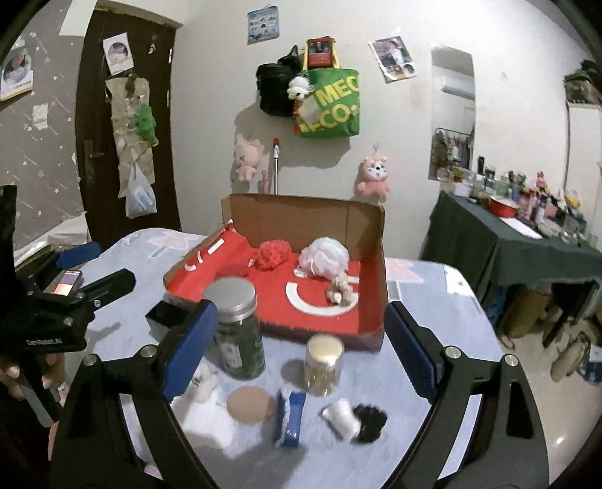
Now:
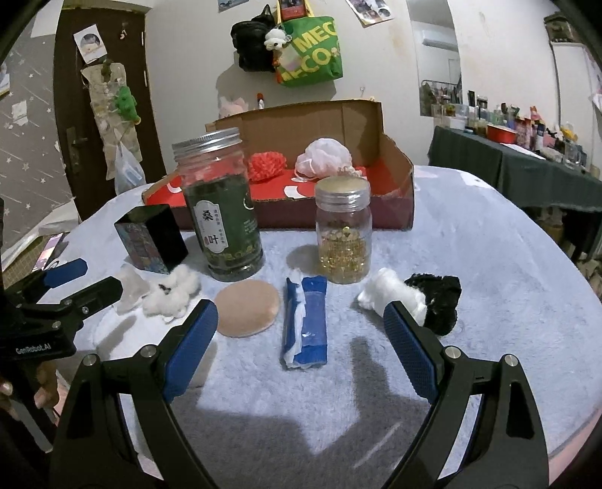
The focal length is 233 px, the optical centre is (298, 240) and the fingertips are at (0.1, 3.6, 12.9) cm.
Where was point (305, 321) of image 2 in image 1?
[288, 424]
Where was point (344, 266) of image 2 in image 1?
[320, 383]
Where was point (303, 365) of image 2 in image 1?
[284, 447]
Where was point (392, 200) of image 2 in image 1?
[366, 339]
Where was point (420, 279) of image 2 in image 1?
[361, 412]
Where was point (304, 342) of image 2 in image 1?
[286, 437]
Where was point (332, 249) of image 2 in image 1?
[314, 372]
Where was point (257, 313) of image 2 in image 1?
[259, 412]
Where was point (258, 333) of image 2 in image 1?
[259, 424]
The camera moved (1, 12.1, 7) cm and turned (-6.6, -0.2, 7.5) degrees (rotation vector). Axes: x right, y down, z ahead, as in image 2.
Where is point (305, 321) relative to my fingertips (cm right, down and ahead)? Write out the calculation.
Same point in image 1: (288, 424)
Lens distortion: too large to triangulate
Depth: about 13.7 cm
Right of the camera: about 0.4 cm
Down from the camera: about 5.0 cm
From the fingertips = (right, down, depth) - fingertips = (0.4, 5.0, 13.7) - (0.1, 3.6, 12.9) = (0.3, 1.4, 0.8) cm
Between the fingers? maybe
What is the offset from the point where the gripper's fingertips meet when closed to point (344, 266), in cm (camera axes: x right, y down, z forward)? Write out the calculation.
Same point in image 1: (320, 383)
Lens distortion: too large to triangulate
Depth: about 17.5 cm
Right of the camera = (x - centre x) * depth / focal length = (344 - 298) * 17.5 / 233 = 3.5 cm
Down from the camera = (y - centre y) * depth / focal length = (266 - 240) * 17.5 / 233 = 2.0 cm
From the fingertips = (right, down, depth) - fingertips = (3.5, 2.0, 17.5) - (0.1, 3.6, 12.9) = (3.4, -1.6, 4.6) cm
Between the fingers? no
